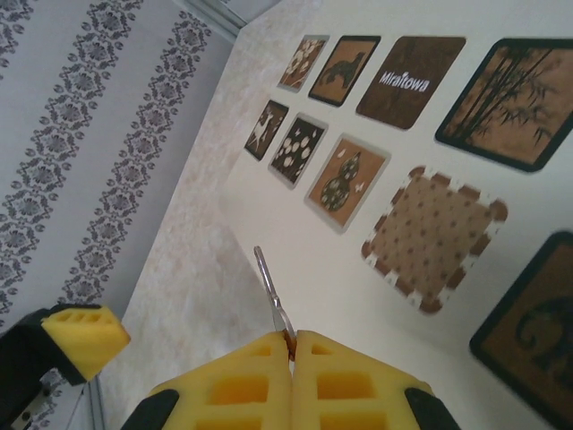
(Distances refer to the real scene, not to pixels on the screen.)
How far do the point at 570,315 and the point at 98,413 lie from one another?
0.686 meters

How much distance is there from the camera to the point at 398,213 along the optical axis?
127 mm

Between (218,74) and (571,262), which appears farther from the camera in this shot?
(218,74)

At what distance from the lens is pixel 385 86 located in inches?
6.12

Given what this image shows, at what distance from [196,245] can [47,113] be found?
1.236ft

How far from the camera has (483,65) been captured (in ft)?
0.389

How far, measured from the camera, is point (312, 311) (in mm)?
146

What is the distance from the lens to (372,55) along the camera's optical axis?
17.0 centimetres

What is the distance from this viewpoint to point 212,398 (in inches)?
2.56

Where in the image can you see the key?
(269, 287)

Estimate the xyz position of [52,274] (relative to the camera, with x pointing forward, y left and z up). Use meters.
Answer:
(0.638, 0.429, -0.102)

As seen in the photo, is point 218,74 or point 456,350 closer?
point 456,350

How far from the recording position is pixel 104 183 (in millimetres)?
662

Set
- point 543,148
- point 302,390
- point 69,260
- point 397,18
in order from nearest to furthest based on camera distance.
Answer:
point 302,390
point 543,148
point 397,18
point 69,260

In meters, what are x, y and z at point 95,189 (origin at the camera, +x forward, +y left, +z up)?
(0.655, 0.358, 0.055)

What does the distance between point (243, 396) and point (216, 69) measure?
0.766 meters

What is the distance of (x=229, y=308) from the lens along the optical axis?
36.3 cm
